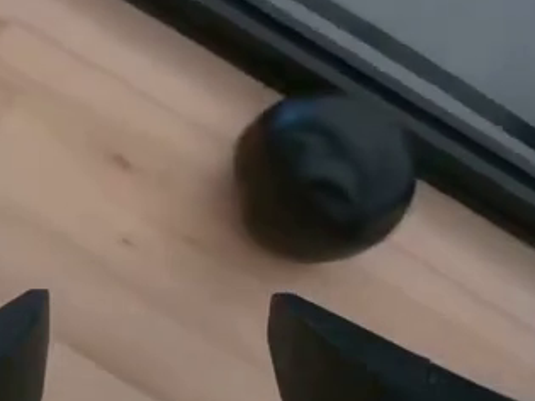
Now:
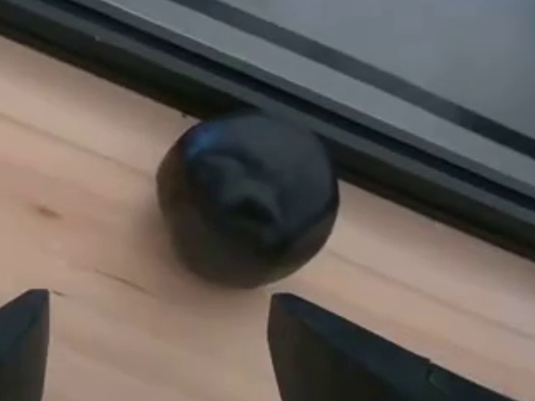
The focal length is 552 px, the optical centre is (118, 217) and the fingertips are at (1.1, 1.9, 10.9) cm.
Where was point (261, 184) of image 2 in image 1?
[343, 165]
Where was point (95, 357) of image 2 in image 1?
[151, 305]
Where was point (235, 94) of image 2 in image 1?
[321, 74]
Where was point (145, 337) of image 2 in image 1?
[200, 293]
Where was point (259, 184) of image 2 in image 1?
[340, 165]
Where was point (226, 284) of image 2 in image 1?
[287, 256]
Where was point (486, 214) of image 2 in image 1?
out of view
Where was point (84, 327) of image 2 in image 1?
[141, 274]
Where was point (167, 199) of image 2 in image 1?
[243, 167]
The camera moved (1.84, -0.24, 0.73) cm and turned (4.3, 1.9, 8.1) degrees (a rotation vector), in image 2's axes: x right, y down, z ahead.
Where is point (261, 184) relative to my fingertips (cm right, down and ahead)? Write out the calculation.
In image 1: (343, 165)
Lens distortion: small
Corrected for the turn = (343, 165) rotated by (-4.3, -1.9, -8.1) degrees = (314, 178)
Disparity in x = 314 - 261 = 53 px
Pixels from centre = 314 - 118 = 196 px
Depth = (focal length * move right - pixels from centre * move ahead) / disparity = (552 * 1.84 - 196 * 0.73) / 53 = (1015.68 - 143.08) / 53 = 872.6 / 53 = 16.5 cm
Right of the camera = (x - centre x) * depth / focal length = (261 - 118) * 16.5 / 552 = 4.3 cm
Down from the camera = (y - centre y) * depth / focal length = (184 - 217) * 16.5 / 552 = -1.0 cm
From the fingertips = (right, down, depth) - fingertips = (4.3, -1.0, 16.5) - (1.1, 1.9, 10.9) = (3.2, -2.9, 5.6) cm
Would closing now pinch that exact spot? no
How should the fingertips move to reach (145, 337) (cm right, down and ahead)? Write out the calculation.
In image 1: (200, 293)
Lens distortion: small
Corrected for the turn = (200, 293) rotated by (-4.3, -1.9, -8.1) degrees = (195, 324)
Disparity in x = 195 - 145 = 50 px
Pixels from centre = 195 - 118 = 77 px
Depth = (focal length * move right - pixels from centre * move ahead) / disparity = (552 * 1.84 - 77 * 0.73) / 50 = (1015.68 - 56.21) / 50 = 959.47 / 50 = 19.2 cm
Right of the camera = (x - centre x) * depth / focal length = (145 - 118) * 19.2 / 552 = 0.9 cm
Down from the camera = (y - centre y) * depth / focal length = (337 - 217) * 19.2 / 552 = 4.2 cm
From the fingertips = (right, down, depth) - fingertips = (0.9, 4.2, 19.2) - (1.1, 1.9, 10.9) = (-0.2, 2.3, 8.3) cm
Would closing now pinch that exact spot? no
